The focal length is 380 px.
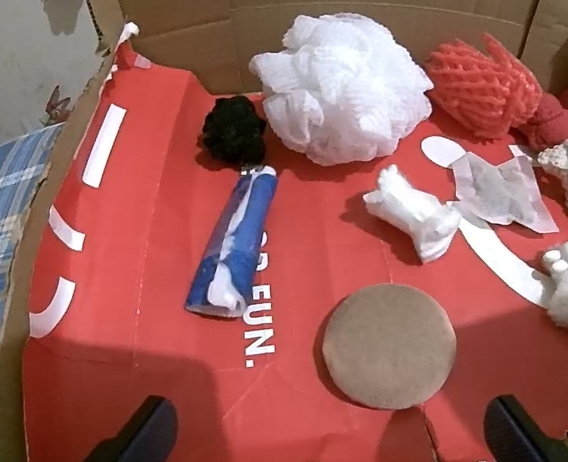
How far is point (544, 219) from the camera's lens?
0.174 m

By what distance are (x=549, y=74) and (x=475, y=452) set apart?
0.952 ft

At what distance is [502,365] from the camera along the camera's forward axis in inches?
5.41

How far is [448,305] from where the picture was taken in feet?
0.517

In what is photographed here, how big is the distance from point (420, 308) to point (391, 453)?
0.200 feet

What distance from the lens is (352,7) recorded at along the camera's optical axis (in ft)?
0.703

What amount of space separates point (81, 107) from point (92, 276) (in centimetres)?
8.4

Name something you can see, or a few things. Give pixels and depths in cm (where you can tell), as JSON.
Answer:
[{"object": "red-lined cardboard box", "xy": [391, 5], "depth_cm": 21.1}, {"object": "coral mesh puff", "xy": [482, 85]}, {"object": "black pom", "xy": [235, 131], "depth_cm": 20.0}, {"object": "white wad", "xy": [415, 211], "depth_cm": 16.2}, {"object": "rolled blue-white cloth", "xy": [237, 243], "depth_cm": 16.4}, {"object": "white mesh puff", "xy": [341, 89]}]

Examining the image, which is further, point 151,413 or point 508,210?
point 508,210

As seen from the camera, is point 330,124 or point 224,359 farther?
point 330,124

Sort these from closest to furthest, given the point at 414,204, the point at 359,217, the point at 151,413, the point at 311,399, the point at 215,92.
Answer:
the point at 151,413 < the point at 311,399 < the point at 414,204 < the point at 359,217 < the point at 215,92

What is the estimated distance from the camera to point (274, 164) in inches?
8.58

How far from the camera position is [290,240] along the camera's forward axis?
184 mm

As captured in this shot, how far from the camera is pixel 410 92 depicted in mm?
175

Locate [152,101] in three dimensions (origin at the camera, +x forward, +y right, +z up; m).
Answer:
(0.215, -0.082, 0.082)

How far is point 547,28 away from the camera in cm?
20.4

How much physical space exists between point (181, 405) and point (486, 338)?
13.5 centimetres

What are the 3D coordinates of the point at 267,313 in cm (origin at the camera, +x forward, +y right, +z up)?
(16.2, -0.7, -3.6)
